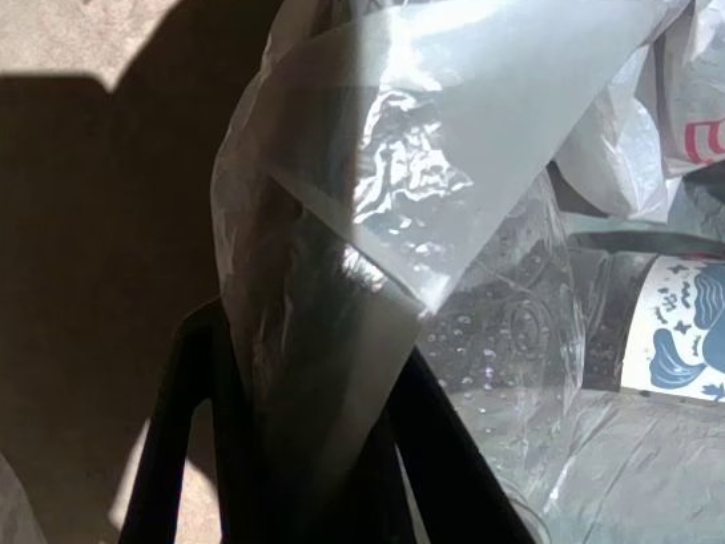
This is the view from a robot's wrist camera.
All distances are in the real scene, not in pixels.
I'm wondering how far pixel <73, 51> is from pixel <56, 144>. -> ~3.6 cm
Say the depth of pixel <192, 44>. -> ~34.8 cm
What is the distance between the camera and pixel <56, 144>? -> ~33.7 cm
Estimate how far from the lens pixel <84, 472> is. -> ~35.3 cm
dist pixel <123, 311> to pixel <84, 472>? -> ~7.2 cm
Find the distance between pixel <73, 51> and the camera. -> ~33.6 cm
What distance separates pixel <103, 202> from the camera? -> ~34.4 cm
Pixel <123, 311> — depth? -> ~35.1 cm
